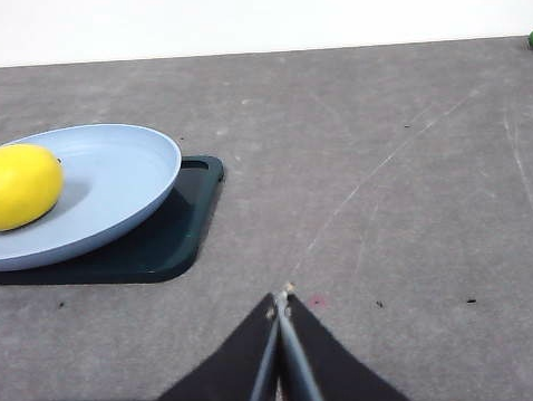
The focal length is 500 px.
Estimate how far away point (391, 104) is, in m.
0.552
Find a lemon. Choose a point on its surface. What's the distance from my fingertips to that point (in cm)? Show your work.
Where the fingertips would meet: pixel (283, 330), depth ≈ 12.3 cm
Lemon: pixel (9, 185), depth ≈ 34.6 cm
Ahead = object depth - fingertip depth = 34.6 - 12.3 = 22.3 cm
Right of the fingertips ≈ -18.6 cm
Down from the fingertips ≈ -4.6 cm
Distance = √(ahead² + right² + down²) = √(22.3² + (-18.6)² + (-4.6)²) = 29.4 cm
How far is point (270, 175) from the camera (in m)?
0.438
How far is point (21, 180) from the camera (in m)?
0.351
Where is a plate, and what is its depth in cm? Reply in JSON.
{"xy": [120, 169], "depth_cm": 43.2}
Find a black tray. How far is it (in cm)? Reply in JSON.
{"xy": [161, 249], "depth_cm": 34.9}
